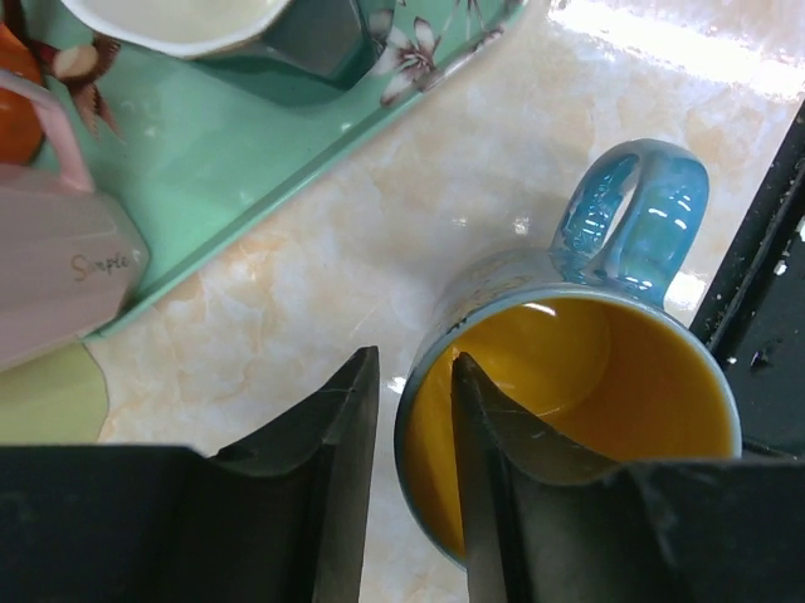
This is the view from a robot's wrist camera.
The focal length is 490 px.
### To centre the mug @ (566, 325) by trimming the frame, which side should I trim, left or right?
(1) left
(2) right
(1)

### If a tool sits on the right side of the mug @ (566, 325) in the camera's view and pushes it sideways, will the mug @ (566, 325) move away from the gripper?
(1) yes
(2) no
(2)

